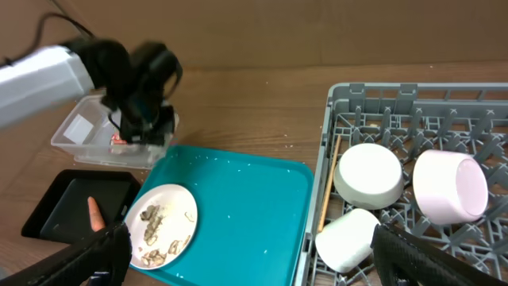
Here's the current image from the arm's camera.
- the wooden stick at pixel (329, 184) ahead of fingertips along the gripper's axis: 0.328 m
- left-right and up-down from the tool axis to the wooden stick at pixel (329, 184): right 0.141 m; down 0.198 m
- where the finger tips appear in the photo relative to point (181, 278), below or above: above
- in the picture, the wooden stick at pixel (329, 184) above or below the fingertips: above
